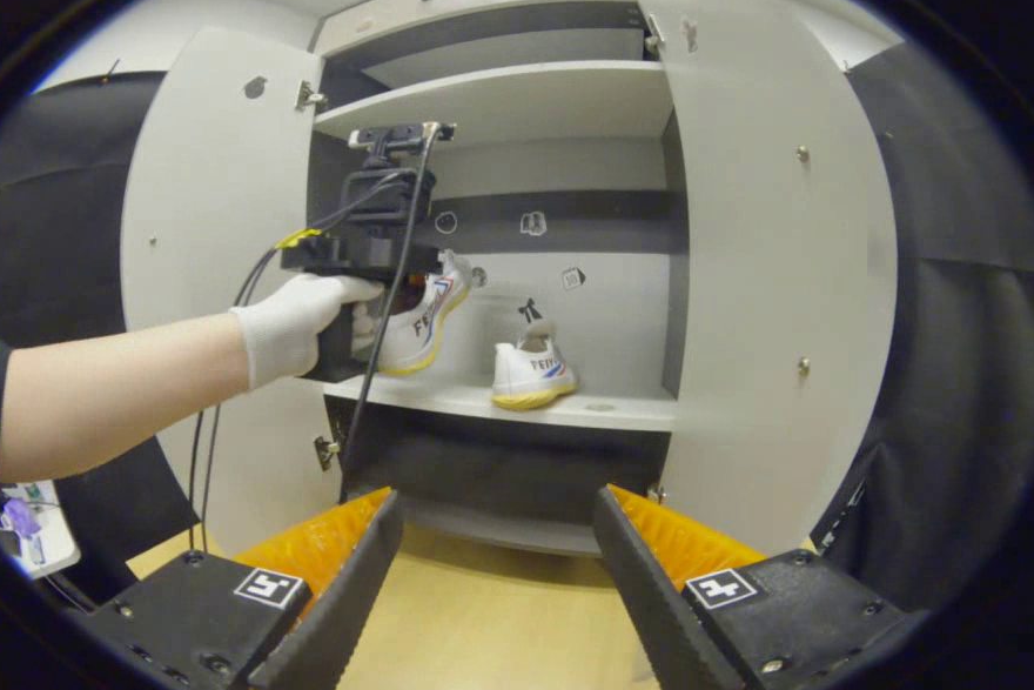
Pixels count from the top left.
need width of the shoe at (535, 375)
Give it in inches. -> 3.3
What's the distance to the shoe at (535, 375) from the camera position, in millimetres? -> 416
